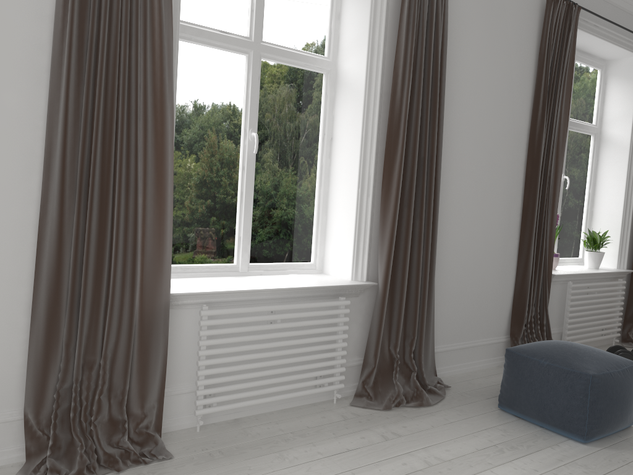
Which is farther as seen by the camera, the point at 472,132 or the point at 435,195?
the point at 472,132

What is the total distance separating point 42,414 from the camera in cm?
219

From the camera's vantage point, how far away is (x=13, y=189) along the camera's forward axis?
7.03 ft

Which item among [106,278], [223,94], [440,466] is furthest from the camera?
[223,94]

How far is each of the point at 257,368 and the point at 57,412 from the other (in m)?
0.99

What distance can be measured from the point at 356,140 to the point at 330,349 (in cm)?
121

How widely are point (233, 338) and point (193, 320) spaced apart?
210mm

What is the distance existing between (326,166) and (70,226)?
5.40 feet

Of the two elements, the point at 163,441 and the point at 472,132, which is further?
the point at 472,132

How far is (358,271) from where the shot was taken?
3.24 m

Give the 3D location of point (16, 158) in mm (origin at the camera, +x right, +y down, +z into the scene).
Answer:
(-1170, -307, 2136)

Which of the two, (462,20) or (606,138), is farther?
(606,138)

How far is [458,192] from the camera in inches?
143

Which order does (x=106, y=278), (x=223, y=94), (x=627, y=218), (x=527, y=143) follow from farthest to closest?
(x=627, y=218) > (x=527, y=143) > (x=223, y=94) > (x=106, y=278)

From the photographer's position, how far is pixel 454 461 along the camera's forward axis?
2.49 metres

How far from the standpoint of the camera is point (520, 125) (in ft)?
13.0

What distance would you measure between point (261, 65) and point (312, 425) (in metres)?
1.97

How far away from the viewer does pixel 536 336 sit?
4114 millimetres

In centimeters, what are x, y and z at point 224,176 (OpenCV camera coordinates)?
(-51, -34, 304)

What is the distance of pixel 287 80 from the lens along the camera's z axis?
10.6 feet

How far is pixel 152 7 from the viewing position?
2285mm

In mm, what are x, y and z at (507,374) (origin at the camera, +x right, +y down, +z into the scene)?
(1077, 774, 3097)

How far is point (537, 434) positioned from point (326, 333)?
4.01 feet
